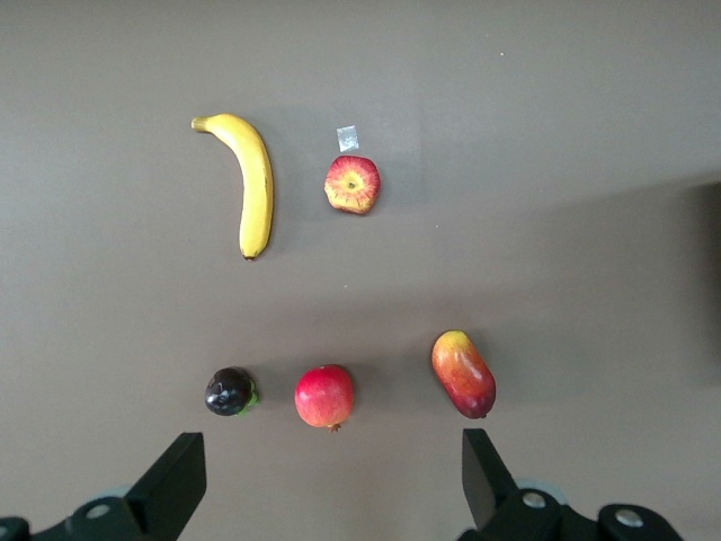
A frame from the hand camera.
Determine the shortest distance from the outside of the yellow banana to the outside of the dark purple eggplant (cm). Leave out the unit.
15.2
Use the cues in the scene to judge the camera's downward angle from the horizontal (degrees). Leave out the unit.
81
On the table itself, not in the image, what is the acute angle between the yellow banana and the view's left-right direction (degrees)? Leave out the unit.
68
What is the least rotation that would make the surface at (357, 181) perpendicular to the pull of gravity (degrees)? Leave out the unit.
4
